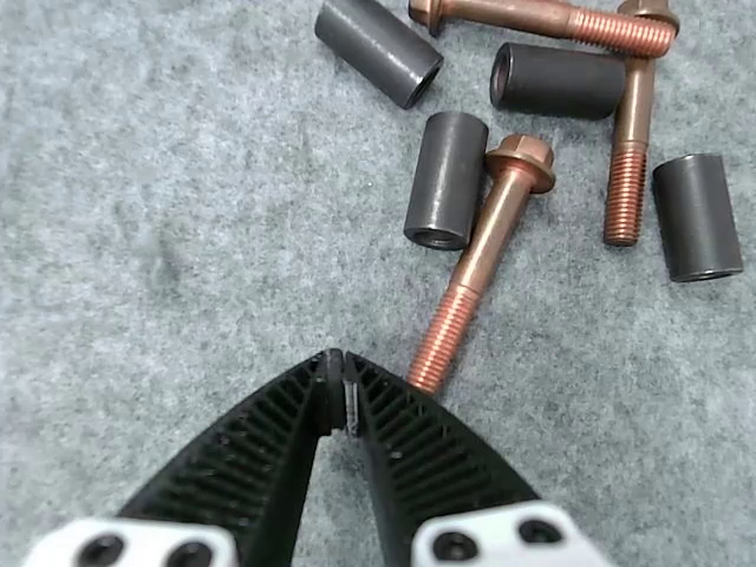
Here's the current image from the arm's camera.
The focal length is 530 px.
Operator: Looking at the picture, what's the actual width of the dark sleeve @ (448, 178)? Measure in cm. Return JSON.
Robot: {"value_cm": 1.8}
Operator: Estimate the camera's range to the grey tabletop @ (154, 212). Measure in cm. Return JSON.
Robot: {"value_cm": 14.9}
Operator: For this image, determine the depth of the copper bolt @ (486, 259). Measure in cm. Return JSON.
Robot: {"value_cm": 14.4}
